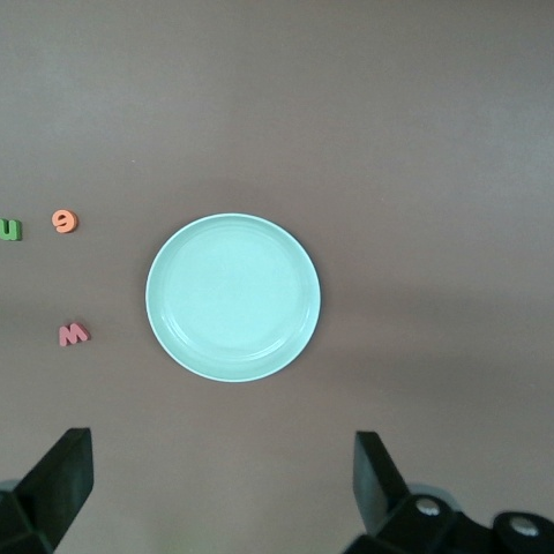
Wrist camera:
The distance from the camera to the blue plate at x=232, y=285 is 52.5 cm.
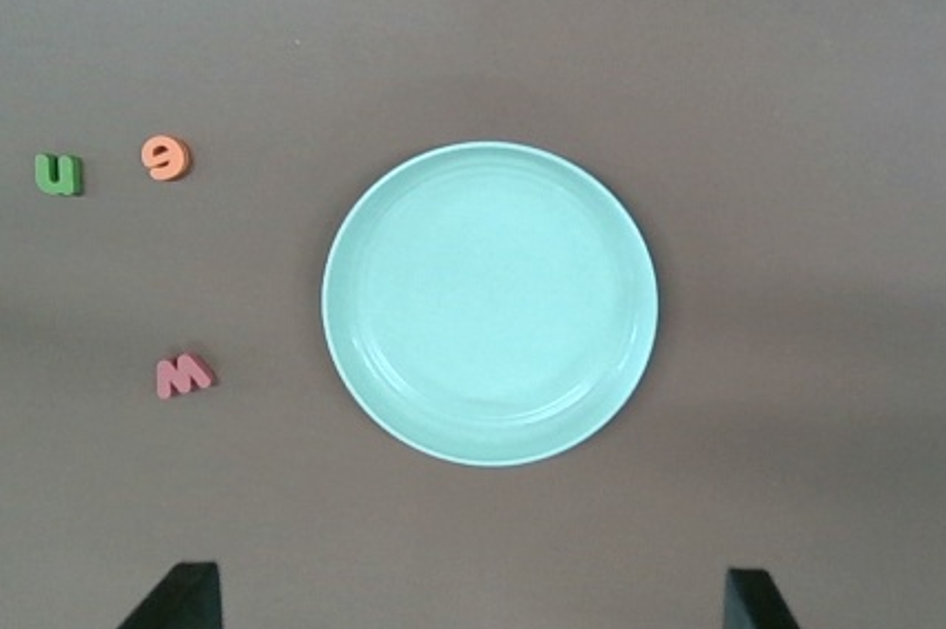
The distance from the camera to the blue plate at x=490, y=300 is 52.7 cm.
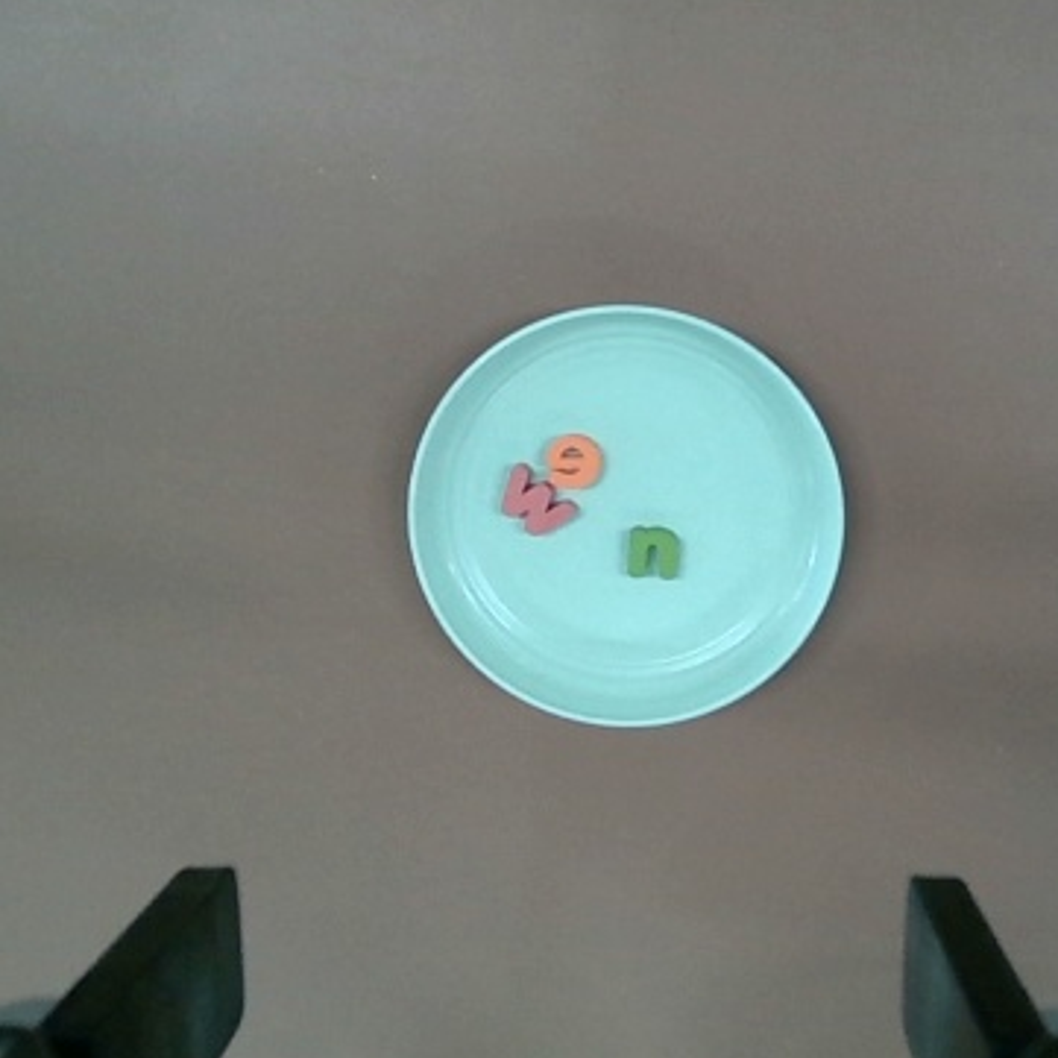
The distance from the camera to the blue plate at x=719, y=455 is 52.6 cm.
